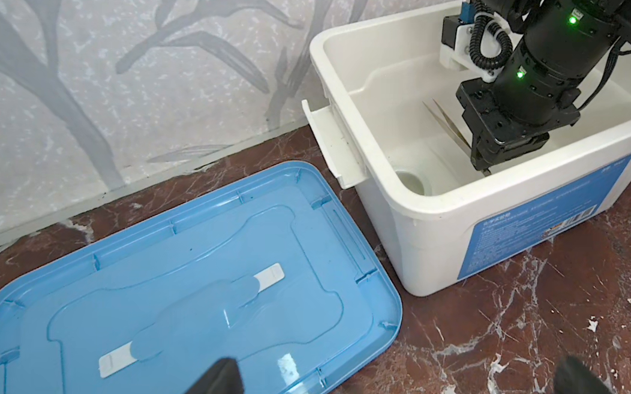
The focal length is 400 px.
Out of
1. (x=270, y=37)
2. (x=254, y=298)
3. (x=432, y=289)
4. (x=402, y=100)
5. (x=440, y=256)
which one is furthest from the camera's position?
(x=270, y=37)

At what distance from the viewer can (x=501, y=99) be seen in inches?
12.21

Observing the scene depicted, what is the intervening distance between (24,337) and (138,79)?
10.05 inches

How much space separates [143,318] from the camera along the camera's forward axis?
0.435m

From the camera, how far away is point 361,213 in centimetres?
47.6

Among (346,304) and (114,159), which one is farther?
(114,159)

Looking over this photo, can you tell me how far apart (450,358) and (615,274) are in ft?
0.657

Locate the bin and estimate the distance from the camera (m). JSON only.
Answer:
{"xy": [422, 241], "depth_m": 0.307}

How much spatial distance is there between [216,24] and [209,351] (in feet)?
1.072

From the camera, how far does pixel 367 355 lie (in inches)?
14.89

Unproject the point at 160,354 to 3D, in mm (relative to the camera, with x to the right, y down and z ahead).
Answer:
(-130, 127, 410)

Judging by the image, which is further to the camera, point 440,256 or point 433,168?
point 433,168

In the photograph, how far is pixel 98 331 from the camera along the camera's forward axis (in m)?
0.434

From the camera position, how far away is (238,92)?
1.822 ft

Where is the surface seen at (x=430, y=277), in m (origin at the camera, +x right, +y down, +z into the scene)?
(0.107, 0.069, 0.367)

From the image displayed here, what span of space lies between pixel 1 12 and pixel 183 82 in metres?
0.164

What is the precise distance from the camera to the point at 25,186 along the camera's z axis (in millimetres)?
533

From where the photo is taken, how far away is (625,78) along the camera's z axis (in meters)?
0.369
